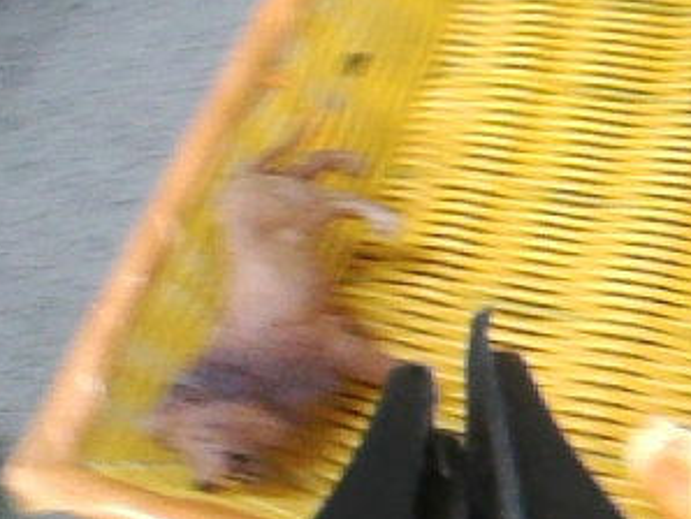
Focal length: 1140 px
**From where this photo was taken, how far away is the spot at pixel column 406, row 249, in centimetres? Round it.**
Around 39 cm

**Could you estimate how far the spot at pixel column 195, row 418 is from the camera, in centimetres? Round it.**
Around 31 cm

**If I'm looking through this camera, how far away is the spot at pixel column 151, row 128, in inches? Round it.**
Around 17 in

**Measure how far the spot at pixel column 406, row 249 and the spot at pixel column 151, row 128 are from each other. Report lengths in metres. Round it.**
Around 0.12 m

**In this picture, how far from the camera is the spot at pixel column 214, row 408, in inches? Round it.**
Around 12 in

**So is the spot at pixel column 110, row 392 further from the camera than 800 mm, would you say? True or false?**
False

